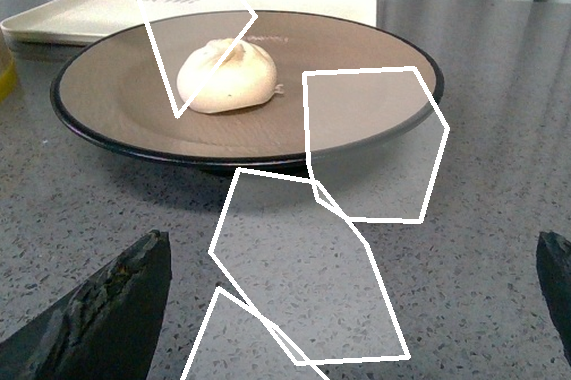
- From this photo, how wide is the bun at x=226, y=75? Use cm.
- Around 5.8 centimetres across.
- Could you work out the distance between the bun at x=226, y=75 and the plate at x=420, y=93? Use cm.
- My estimate is 10.8 centimetres.
